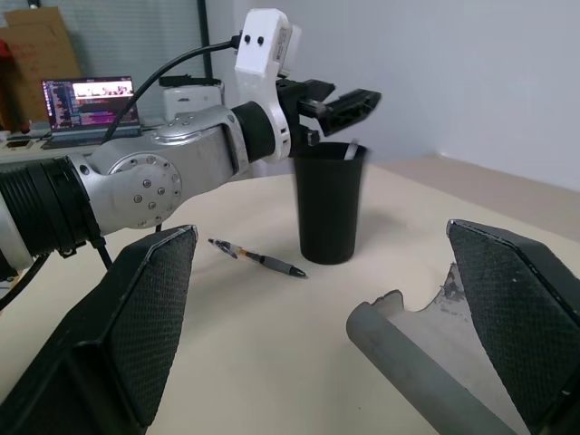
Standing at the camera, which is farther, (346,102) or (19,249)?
(346,102)

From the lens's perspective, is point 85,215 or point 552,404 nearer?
point 552,404

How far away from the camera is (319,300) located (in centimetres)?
31.8

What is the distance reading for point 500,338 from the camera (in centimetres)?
7.6

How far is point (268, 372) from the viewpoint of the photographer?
0.245m

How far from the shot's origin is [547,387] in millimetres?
63

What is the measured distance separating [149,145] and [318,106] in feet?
0.454

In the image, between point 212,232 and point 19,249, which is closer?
point 19,249

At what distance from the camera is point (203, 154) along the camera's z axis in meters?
0.250

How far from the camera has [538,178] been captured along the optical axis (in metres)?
0.609

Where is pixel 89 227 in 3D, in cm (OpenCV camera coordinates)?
(-11.9, 0.6, 21.5)

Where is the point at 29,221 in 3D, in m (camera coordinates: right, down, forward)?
(-0.143, 0.003, 0.197)

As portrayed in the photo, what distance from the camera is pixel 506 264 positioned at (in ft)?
0.245

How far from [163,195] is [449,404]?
0.701 feet

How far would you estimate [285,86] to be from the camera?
0.284 meters

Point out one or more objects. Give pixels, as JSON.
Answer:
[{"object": "case", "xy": [427, 349]}]

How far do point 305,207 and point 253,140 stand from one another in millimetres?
100

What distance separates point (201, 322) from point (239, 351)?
0.049 metres
